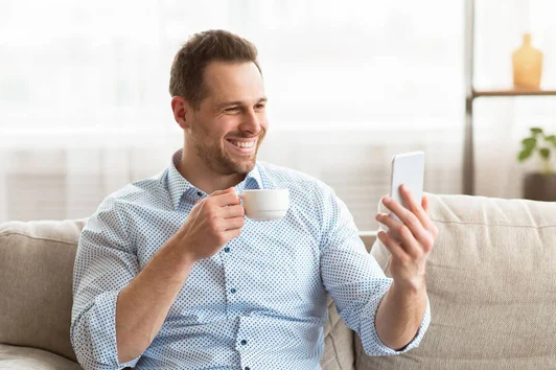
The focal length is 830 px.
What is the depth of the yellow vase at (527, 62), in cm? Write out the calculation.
Edge pixels: (528, 33), (524, 90)
Actual span ≈ 21.7 cm
Span in the image = √((528 - 524)² + (90 - 33)²) = 57 px
Distance = focal length × actual span / span in the image = 830 × 21.7 / 57 = 316.0 cm
